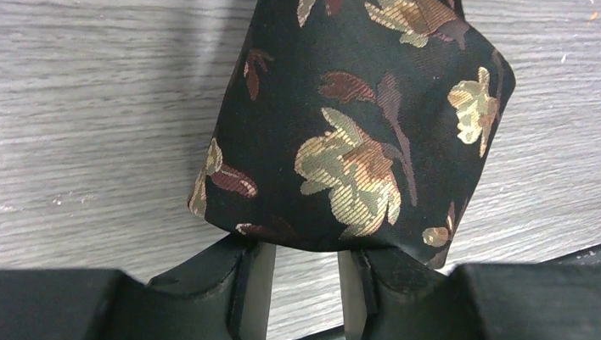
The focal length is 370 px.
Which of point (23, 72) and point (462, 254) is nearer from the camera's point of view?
point (23, 72)

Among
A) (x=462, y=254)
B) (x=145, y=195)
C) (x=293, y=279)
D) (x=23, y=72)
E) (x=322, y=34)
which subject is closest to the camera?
(x=322, y=34)

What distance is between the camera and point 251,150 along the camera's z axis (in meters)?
0.095

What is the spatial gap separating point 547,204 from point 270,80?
210mm

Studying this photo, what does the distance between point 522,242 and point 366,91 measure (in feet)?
0.621

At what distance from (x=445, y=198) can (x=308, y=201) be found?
4.2 centimetres

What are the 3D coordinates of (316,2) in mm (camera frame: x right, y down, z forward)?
(4, -40, 88)

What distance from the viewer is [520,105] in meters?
0.191

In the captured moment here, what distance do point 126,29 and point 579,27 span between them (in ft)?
0.731

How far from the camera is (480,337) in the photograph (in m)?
0.031

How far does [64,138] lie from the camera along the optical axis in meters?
0.119

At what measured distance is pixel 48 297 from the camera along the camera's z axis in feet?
0.110

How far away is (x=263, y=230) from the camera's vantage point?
0.323ft

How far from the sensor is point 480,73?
0.327 ft

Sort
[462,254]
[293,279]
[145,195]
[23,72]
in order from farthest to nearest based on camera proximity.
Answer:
[462,254] > [293,279] > [145,195] > [23,72]

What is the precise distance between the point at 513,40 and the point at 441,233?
126 millimetres

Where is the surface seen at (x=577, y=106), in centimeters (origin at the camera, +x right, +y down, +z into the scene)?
(16.3, -3.7, 20.9)

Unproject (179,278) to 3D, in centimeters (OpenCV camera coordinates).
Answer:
(-2.5, 2.2, 7.6)

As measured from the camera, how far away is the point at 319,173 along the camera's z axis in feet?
0.298

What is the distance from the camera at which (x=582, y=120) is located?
214mm

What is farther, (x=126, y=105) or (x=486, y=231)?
(x=486, y=231)

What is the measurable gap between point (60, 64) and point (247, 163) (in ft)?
0.227
